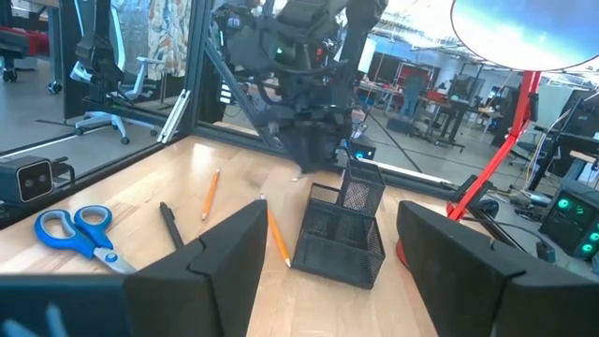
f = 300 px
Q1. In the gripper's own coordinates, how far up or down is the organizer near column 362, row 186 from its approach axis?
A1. 14.1cm down

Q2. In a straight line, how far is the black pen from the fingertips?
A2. 37.7cm

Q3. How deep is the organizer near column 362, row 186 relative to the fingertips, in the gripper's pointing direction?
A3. 33.8cm

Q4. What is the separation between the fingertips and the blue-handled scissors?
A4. 34.5cm

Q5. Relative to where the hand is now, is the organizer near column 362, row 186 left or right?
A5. Right

